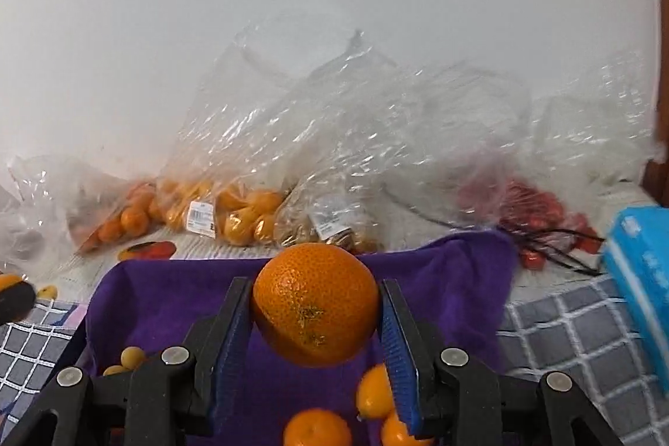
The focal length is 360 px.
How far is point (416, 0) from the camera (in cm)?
35.0
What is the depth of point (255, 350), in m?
0.270
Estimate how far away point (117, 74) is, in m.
0.438
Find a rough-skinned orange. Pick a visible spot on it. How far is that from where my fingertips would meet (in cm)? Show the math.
Where the fingertips would meet: at (318, 296), depth ~ 12.9 cm
Rough-skinned orange: at (314, 313), depth ~ 10.0 cm
Ahead = object depth - fingertip depth = 10.0 - 12.9 = -2.9 cm
Right of the fingertips ~ -0.1 cm
Down from the fingertips ~ -0.3 cm
Straight-line distance = sqrt(ahead**2 + right**2 + down**2) = sqrt((-2.9)**2 + (-0.1)**2 + (-0.3)**2) = 2.9 cm
